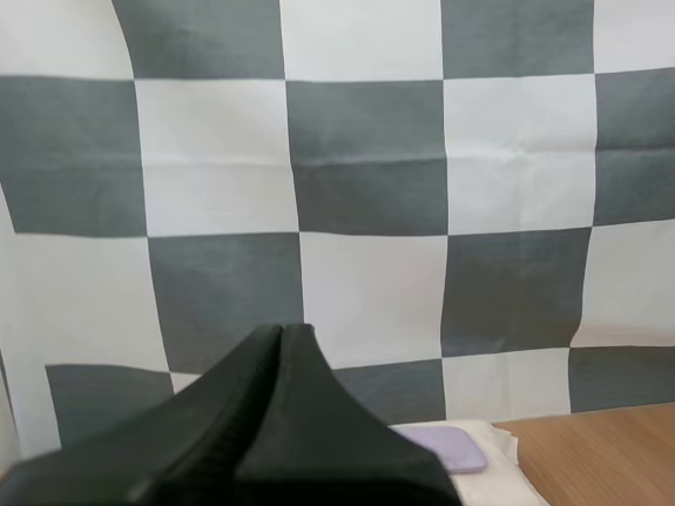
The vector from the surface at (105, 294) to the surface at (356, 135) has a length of thirty-one centimetres.
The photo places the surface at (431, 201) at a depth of forty-six centimetres.
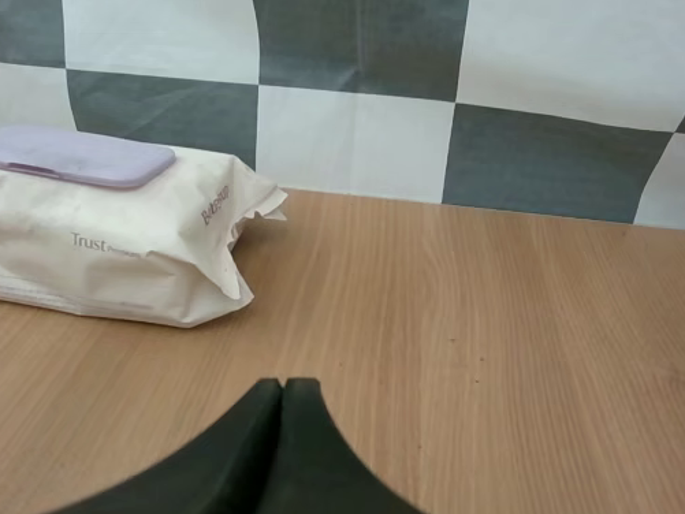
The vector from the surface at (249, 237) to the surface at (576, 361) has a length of twenty-three centimetres.
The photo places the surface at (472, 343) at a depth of thirty centimetres.
